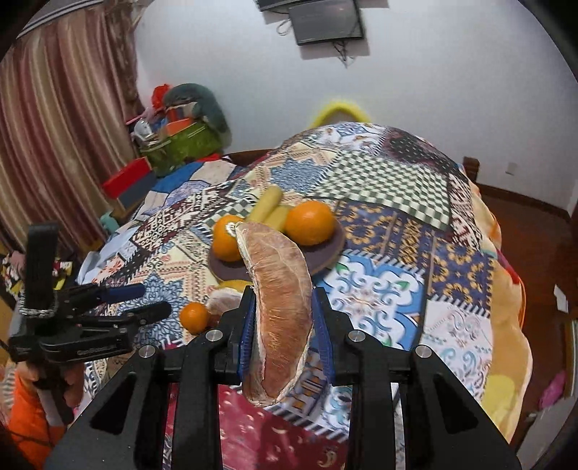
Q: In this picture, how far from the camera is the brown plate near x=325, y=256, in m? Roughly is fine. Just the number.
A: 0.26
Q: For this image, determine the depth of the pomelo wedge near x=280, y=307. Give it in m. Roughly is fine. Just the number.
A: 0.11
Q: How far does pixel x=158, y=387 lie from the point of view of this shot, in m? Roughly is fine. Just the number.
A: 0.05
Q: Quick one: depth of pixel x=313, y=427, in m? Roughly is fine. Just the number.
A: 0.13
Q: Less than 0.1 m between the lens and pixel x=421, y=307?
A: No.
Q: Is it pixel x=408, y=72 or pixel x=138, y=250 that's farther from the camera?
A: pixel x=408, y=72
